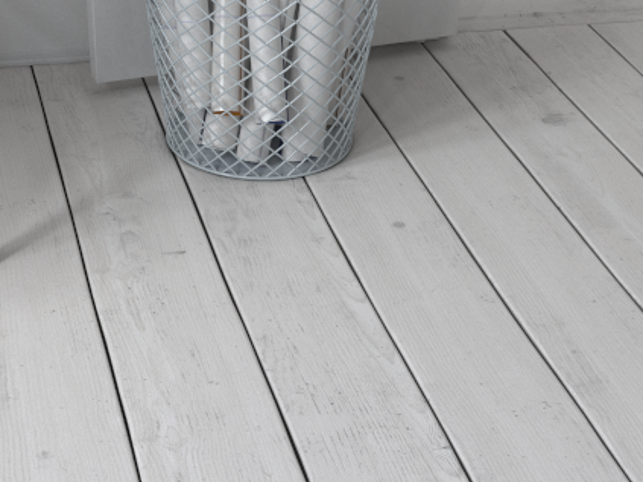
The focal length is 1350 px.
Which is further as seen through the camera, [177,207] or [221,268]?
[177,207]

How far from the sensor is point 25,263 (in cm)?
179

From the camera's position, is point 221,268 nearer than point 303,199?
Yes

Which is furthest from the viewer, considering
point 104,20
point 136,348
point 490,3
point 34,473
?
point 490,3

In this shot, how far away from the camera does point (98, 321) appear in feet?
5.60

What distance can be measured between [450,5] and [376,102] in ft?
0.94

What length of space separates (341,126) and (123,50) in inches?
16.1

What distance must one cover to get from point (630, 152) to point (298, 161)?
53 centimetres

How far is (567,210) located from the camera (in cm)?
198

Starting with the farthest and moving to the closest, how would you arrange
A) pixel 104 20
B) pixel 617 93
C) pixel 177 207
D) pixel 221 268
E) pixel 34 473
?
pixel 617 93, pixel 104 20, pixel 177 207, pixel 221 268, pixel 34 473

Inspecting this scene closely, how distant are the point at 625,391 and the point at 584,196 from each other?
1.59ft

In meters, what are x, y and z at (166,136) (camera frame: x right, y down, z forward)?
(-0.24, -0.16, 2.11)

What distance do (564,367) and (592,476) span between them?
21 centimetres

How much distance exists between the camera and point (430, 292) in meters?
1.77

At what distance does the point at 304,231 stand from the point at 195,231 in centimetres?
15

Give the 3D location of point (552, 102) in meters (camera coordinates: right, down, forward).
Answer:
(0.39, -0.23, 2.30)

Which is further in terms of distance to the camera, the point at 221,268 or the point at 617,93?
the point at 617,93

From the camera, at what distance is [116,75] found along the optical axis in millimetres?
2222

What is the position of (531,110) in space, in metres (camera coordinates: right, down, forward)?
(0.35, -0.22, 2.27)

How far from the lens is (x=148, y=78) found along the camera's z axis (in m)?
2.30

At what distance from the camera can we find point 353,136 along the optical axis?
2153 millimetres

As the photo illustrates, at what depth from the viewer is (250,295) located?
5.72ft

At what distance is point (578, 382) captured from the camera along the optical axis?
1611 millimetres
